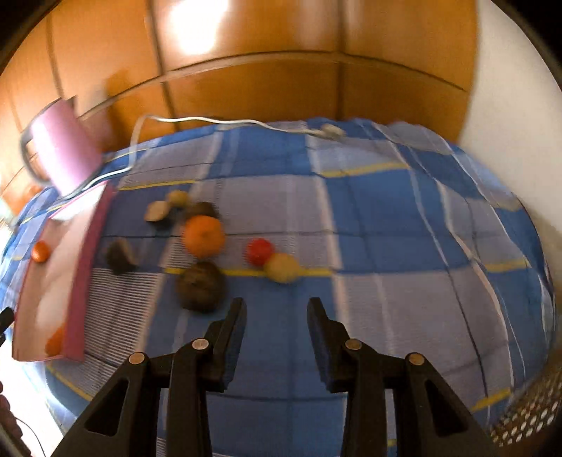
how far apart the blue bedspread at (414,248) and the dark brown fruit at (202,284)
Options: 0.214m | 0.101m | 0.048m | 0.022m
0.214m

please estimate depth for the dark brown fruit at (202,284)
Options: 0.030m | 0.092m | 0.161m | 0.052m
0.161m

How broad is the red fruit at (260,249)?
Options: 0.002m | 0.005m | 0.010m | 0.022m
0.022m

